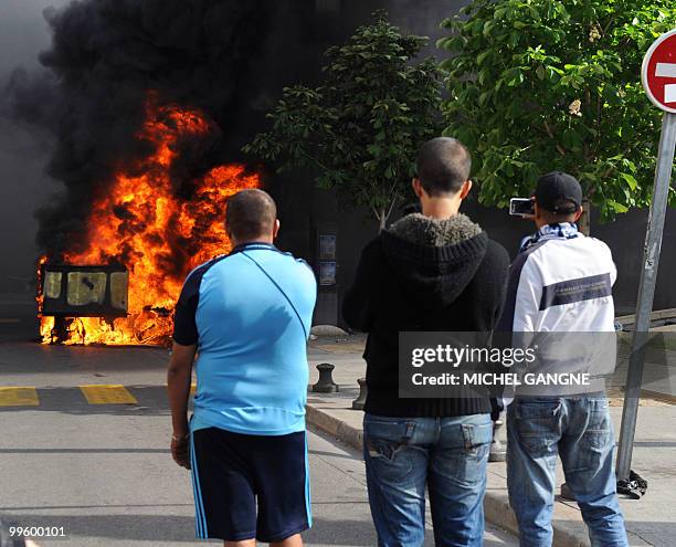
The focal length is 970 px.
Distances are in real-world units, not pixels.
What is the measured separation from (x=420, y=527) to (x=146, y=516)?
3160mm

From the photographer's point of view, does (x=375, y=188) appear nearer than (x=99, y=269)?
Yes

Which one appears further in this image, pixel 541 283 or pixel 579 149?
pixel 579 149

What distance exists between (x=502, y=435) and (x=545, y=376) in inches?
193

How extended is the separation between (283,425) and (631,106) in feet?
22.0

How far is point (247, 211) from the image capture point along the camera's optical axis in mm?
3658

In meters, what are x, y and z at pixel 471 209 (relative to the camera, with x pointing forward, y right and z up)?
(22.66, 3.09, 1.49)

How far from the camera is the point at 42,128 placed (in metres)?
32.7

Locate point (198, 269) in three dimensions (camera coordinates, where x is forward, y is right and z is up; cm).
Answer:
(355, -51, 2)

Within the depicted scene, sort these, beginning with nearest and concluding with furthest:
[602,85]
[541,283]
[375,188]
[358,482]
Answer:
1. [541,283]
2. [358,482]
3. [602,85]
4. [375,188]

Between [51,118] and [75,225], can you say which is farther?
[51,118]

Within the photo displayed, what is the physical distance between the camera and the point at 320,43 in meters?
22.6

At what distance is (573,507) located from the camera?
5.75 m

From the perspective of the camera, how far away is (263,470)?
11.5ft

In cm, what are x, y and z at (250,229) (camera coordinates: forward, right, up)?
(366, -33, 17)

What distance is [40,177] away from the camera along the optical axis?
1469 inches

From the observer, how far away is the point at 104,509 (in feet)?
20.2

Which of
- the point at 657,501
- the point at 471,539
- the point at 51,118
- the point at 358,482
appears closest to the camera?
the point at 471,539

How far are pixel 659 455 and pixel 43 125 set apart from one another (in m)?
28.0

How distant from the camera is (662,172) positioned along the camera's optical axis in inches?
247

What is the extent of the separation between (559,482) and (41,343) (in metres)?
16.8

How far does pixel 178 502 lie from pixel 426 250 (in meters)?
3.81

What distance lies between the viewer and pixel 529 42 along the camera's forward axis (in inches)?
364
